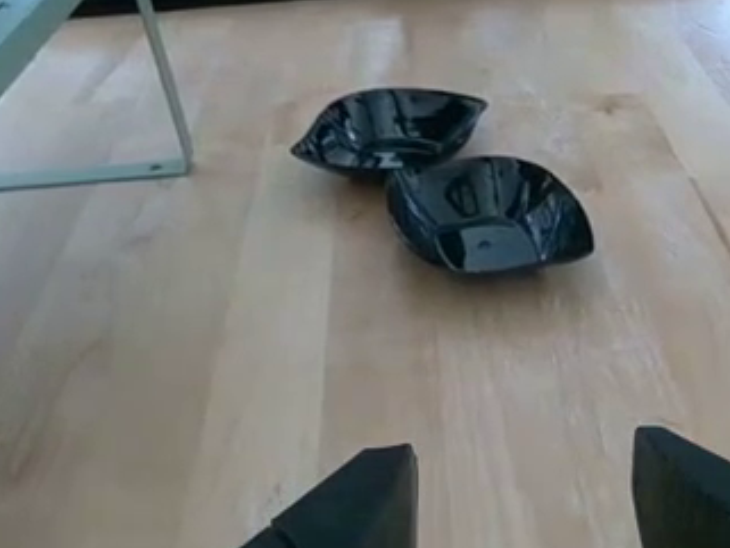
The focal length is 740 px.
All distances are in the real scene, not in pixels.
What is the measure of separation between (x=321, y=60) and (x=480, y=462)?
35.7cm

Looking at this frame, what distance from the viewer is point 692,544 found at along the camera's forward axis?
7.8 centimetres

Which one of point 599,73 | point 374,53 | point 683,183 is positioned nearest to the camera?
point 683,183

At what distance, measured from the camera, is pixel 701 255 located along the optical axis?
1.081 feet

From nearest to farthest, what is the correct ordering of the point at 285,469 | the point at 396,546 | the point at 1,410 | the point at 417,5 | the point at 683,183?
the point at 396,546 < the point at 285,469 < the point at 1,410 < the point at 683,183 < the point at 417,5

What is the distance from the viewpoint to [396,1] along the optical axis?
59.9 cm

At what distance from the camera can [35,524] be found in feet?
0.88

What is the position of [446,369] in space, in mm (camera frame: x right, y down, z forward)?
(34, 39, 297)

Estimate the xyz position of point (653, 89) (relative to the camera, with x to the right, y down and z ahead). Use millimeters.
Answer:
(182, -116, 453)

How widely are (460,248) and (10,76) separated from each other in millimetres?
180

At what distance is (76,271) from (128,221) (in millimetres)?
42

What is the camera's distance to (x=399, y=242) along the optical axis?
1.204 feet

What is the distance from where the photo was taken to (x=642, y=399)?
271 mm

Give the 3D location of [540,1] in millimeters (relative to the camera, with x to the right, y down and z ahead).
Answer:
(137, -211, 572)

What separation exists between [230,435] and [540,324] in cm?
13.5

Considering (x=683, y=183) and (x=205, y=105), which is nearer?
(x=683, y=183)

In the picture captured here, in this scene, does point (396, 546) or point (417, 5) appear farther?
point (417, 5)

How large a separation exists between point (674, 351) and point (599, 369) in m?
0.03

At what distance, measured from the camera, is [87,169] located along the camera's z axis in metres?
0.46

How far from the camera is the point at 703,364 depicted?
0.915 ft

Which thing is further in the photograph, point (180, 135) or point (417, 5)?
point (417, 5)

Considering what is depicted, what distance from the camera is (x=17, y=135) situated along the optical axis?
0.50 meters

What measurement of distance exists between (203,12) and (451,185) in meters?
0.35
